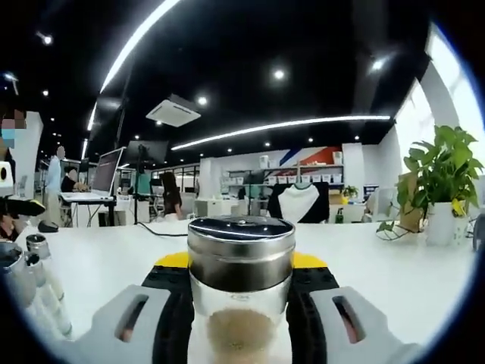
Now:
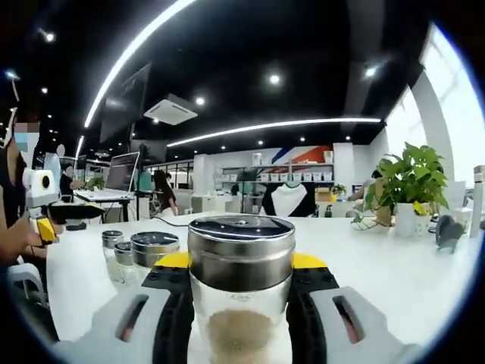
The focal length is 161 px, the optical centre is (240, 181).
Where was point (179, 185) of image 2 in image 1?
[186, 189]
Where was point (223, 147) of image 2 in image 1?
[229, 150]
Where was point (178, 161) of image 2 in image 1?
[184, 164]
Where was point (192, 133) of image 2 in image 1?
[196, 136]
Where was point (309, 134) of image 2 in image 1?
[317, 134]
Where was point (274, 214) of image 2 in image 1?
[281, 217]
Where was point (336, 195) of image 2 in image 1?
[347, 197]
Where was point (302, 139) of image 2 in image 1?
[310, 139]
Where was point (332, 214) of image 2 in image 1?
[343, 218]
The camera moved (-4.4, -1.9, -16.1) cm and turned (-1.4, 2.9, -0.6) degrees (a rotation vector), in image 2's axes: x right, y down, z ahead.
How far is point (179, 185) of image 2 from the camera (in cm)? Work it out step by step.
Same point in image 1: (186, 189)
Lens distortion: small
Without the rotation = (186, 189) rotated by (1.4, -2.9, 0.6) degrees = (177, 185)
Parallax in x = 177 - 179 = -2 px, too small to triangulate
Estimated depth ≈ 566.7 cm
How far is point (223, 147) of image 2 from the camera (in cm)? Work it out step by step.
Same point in image 1: (229, 150)
Lens distortion: small
Without the rotation = (229, 150) rotated by (1.4, -2.9, 0.6) degrees = (221, 146)
Parallax in x = 221 - 223 = -2 px, too small to triangulate
Estimated depth ≈ 597.3 cm
